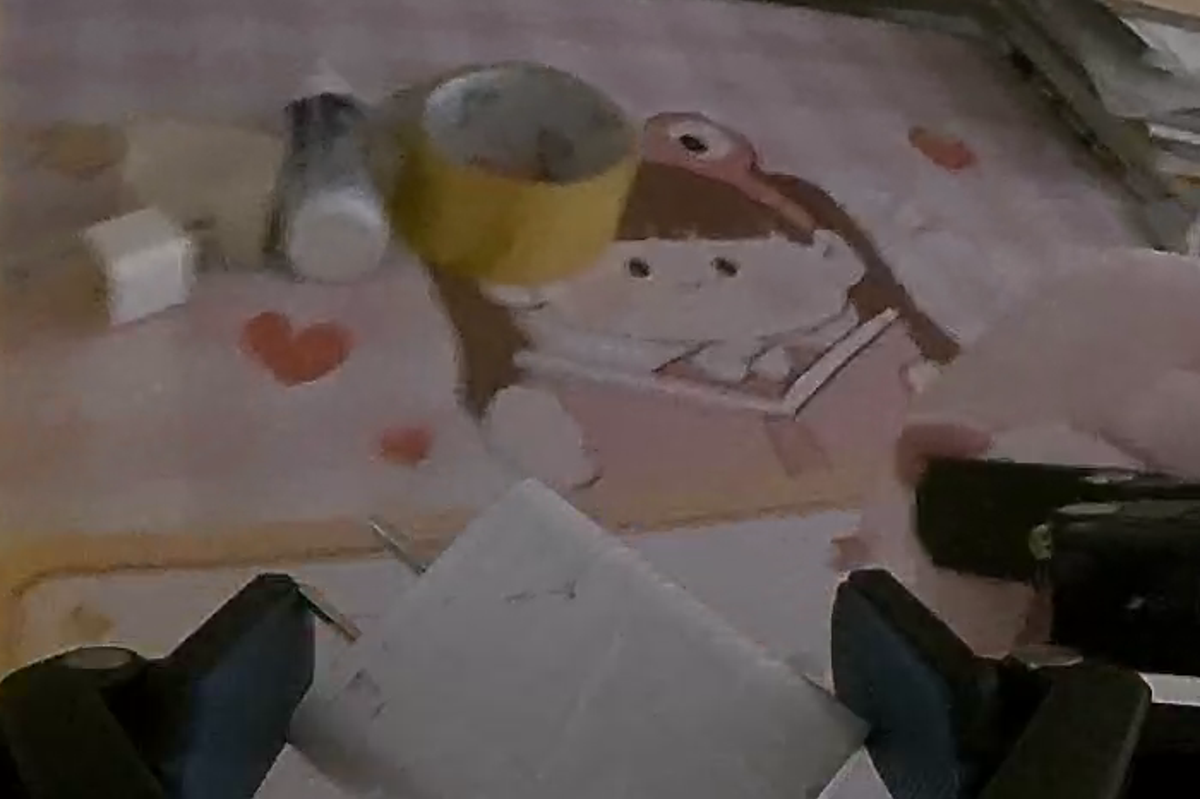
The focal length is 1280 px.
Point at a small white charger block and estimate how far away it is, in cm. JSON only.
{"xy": [143, 254], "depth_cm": 37.2}
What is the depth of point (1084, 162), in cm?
66.1
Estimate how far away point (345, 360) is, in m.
0.397
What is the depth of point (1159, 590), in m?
0.131
